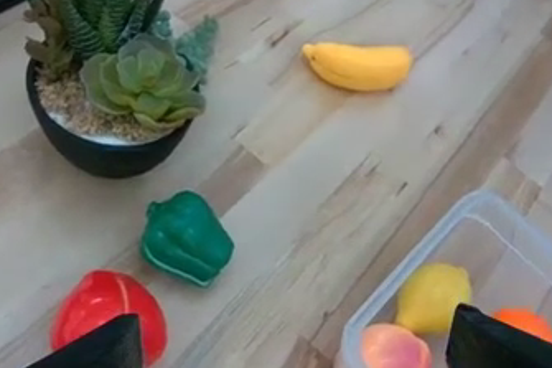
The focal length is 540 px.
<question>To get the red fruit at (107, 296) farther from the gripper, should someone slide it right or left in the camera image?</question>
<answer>Left.</answer>
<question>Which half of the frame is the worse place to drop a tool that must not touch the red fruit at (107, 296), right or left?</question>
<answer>Left.</answer>
